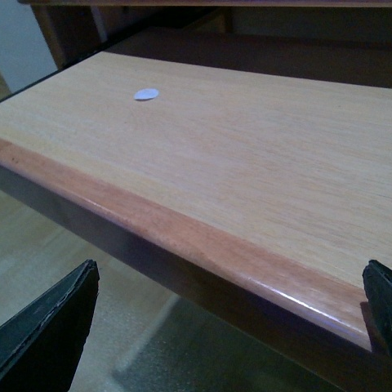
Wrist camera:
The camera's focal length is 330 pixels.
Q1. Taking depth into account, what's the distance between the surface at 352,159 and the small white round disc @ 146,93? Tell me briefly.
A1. About 21.0 cm.

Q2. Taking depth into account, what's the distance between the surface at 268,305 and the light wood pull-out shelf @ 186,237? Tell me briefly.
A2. About 4.8 cm.

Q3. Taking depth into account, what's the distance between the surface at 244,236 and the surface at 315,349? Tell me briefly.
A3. About 6.4 cm.

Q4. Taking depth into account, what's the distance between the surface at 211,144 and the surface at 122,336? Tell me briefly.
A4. About 78.9 cm.

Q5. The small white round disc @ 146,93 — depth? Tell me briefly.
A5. Roughly 32.8 cm from the viewpoint.

